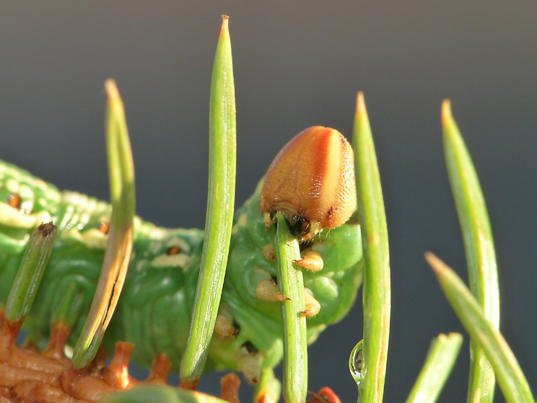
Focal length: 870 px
> Find the distance between the water droplet near (356, 362) and the camera. (in m)
About 0.04 metres from the camera.
